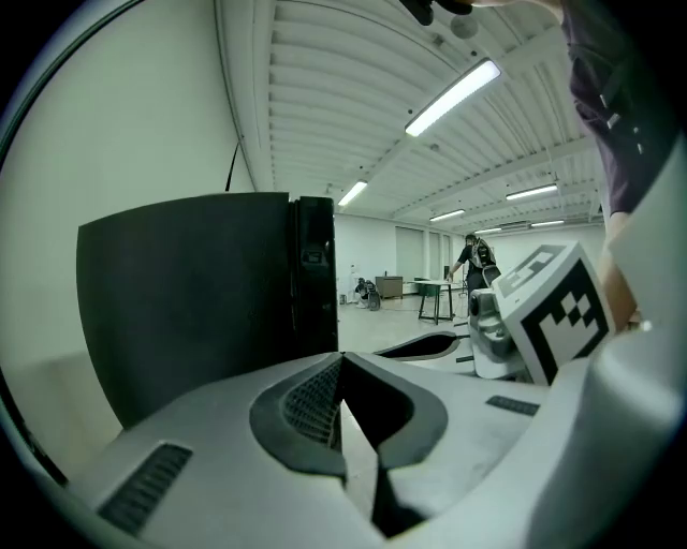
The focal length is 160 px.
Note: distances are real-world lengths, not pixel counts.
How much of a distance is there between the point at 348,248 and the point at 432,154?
3133 mm

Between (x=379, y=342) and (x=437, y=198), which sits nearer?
(x=379, y=342)

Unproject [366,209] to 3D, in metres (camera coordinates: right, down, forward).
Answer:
(0.745, -2.005, 4.852)

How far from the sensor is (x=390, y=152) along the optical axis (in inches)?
87.94

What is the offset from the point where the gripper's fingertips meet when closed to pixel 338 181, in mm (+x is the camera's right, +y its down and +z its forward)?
(-98, -2083, 3190)

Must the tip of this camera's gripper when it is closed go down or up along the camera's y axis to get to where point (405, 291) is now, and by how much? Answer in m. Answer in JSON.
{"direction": "down", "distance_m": 0.523}

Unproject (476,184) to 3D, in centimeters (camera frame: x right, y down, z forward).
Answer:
(280.1, -186.8, 259.0)

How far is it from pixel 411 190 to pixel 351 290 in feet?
10.17

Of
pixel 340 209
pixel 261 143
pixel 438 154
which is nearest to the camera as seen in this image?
pixel 261 143

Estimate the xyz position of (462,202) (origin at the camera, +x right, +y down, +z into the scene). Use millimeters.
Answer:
(3336, -2003, 3727)

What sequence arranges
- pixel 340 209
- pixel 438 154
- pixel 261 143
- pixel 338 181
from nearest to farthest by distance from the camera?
pixel 261 143 → pixel 438 154 → pixel 338 181 → pixel 340 209

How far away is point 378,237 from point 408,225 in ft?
3.59

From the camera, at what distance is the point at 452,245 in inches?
191.24

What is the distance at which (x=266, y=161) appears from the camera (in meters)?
2.25

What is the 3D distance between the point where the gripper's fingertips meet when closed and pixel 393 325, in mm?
2948

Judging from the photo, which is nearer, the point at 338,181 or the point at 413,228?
the point at 338,181

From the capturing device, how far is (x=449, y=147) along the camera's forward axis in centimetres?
190.5

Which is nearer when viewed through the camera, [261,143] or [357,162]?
[261,143]

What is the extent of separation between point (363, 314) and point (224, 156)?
11.296ft

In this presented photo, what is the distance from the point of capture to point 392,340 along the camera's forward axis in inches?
86.79

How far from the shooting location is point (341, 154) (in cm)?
239.7

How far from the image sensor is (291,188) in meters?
3.51

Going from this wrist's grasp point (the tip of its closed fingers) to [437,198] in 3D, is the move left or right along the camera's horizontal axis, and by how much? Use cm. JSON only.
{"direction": "right", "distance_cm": 239.3}

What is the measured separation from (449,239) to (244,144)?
19.432ft

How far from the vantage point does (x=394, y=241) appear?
5115mm

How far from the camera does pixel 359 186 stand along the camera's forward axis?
108.94 inches

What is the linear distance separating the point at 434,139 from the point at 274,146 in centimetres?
244.0
